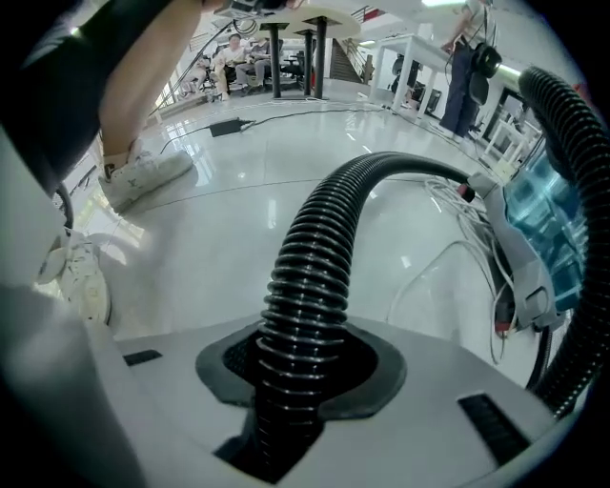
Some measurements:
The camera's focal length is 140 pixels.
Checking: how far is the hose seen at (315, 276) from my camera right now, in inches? About 2.9 inches.
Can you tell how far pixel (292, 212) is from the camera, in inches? About 8.3 inches.
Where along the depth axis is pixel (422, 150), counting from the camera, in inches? About 16.7 inches.
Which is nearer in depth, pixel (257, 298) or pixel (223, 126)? Pixel (257, 298).
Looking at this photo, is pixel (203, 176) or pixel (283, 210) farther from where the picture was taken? Pixel (203, 176).
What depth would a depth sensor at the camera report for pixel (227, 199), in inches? About 9.0 inches.
